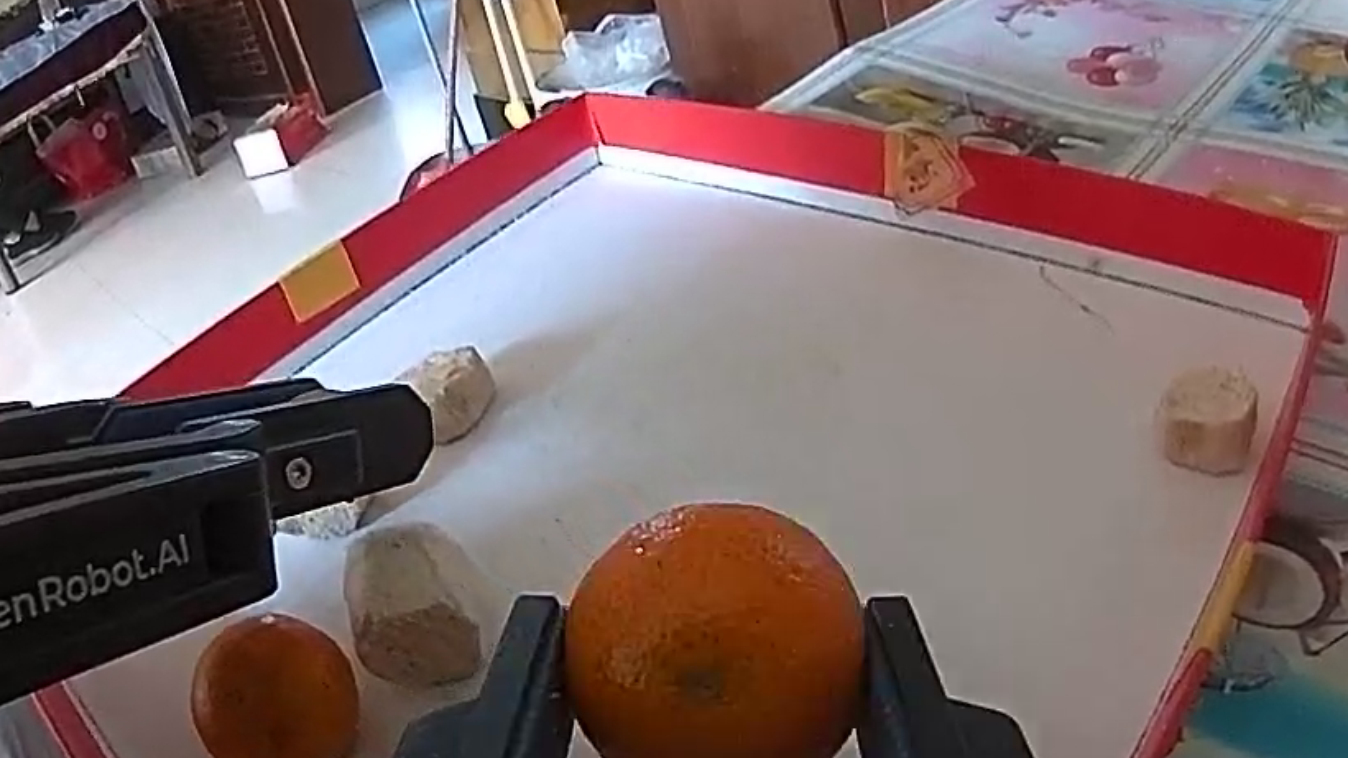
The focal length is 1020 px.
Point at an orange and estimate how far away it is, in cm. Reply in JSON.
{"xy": [719, 625], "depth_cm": 10.4}
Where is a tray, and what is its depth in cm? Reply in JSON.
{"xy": [701, 306], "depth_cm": 28.2}
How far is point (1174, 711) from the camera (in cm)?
12.9
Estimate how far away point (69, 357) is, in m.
2.242
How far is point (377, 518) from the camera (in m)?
0.231
